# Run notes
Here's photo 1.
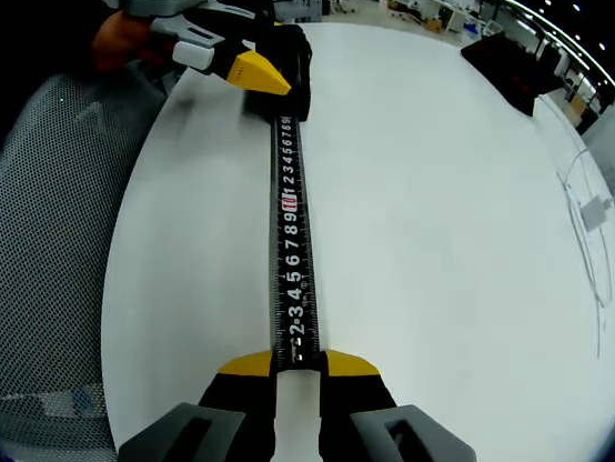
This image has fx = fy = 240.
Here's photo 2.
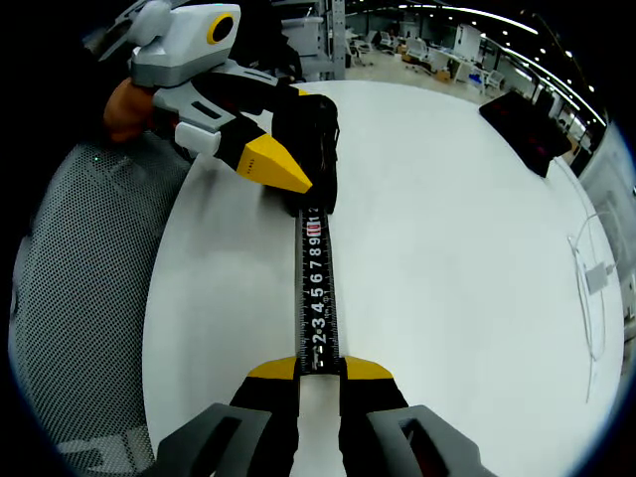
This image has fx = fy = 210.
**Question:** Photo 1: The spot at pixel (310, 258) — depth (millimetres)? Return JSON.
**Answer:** {"value_mm": 128}

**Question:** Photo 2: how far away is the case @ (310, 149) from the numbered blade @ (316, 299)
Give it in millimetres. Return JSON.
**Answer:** {"value_mm": 109}

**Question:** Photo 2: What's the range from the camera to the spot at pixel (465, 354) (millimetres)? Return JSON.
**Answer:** {"value_mm": 115}

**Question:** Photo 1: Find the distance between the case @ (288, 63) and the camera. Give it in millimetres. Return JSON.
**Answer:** {"value_mm": 169}

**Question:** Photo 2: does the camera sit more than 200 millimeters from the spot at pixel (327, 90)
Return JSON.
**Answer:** {"value": true}

